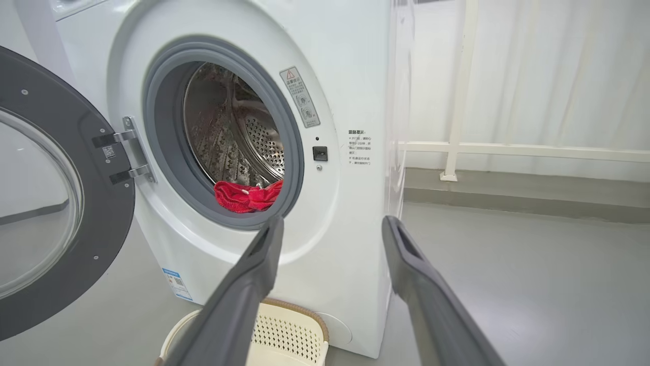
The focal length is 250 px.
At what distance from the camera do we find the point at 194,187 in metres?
0.521

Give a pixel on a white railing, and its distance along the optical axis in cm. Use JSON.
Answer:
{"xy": [508, 150], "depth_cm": 94.2}

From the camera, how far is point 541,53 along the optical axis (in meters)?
0.844

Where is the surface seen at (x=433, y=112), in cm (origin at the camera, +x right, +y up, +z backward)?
(45.7, 29.0, -102.4)

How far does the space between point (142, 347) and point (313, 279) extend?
499 mm

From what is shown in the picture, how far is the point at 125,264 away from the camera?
0.891 metres

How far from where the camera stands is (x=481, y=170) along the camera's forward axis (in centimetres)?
111.9

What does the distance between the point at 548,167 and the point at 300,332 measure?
1.180 m

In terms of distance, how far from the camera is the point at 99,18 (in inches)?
14.85

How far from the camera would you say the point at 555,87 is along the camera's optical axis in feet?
2.844

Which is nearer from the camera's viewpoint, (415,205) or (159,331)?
(159,331)

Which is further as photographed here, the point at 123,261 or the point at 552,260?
the point at 123,261

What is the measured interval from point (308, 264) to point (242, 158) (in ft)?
1.582

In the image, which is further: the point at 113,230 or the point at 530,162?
the point at 530,162

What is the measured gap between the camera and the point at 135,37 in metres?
0.381

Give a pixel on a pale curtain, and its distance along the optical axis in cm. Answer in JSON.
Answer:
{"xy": [532, 65], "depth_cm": 86.7}

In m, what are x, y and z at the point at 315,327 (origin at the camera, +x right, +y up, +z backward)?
(-0.016, -0.275, -0.464)

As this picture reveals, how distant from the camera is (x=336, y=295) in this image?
1.453 feet

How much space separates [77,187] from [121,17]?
0.942 ft
